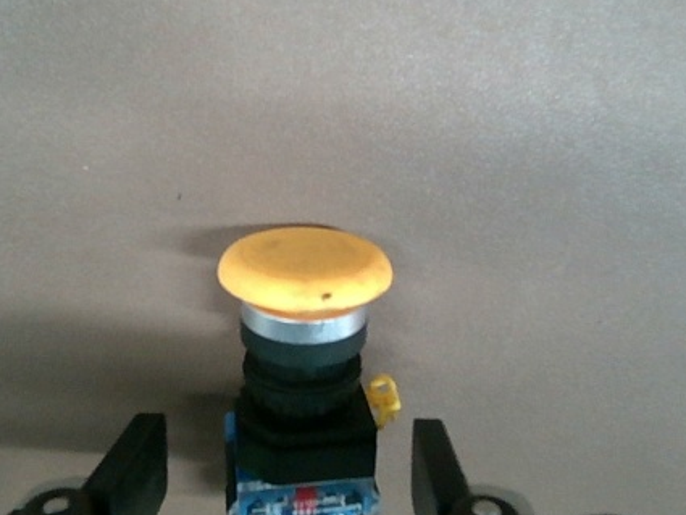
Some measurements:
[request] How far do you reckon the spot at pixel 197,410 is from the button at pixel 302,388? A rough figure will do.
[reply] 5 centimeters.
[request] The brown table at pixel 581,81 is how far from the camera? A rough figure will do.
[reply] 16 centimeters.
[request] how far is it the spot at pixel 562,339 to the spot at pixel 543,428
A rough figure will do.
[reply] 3 centimeters.
[request] Does the camera see the spot at pixel 562,339 from a shorter distance than the spot at pixel 250,212? True or false?
[reply] False.
[request] please estimate depth for the button at pixel 302,388
A rough figure will do.
[reply] 14 centimeters.
[request] What's the depth to the spot at pixel 197,410? A rough figure will do.
[reply] 17 centimeters.
[request] Can you tell how far the spot at pixel 171,160 is from the camera? A rough figure will do.
[reply] 15 centimeters.
